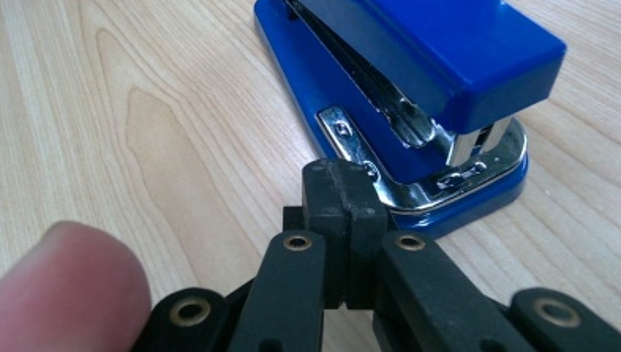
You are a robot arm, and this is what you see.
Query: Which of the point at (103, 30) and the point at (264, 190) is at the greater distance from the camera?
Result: The point at (103, 30)
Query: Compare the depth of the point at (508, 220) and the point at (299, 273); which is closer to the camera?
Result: The point at (299, 273)
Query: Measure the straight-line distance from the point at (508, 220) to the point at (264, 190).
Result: About 3.1 inches
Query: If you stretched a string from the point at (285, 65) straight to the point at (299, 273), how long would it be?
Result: About 3.9 inches
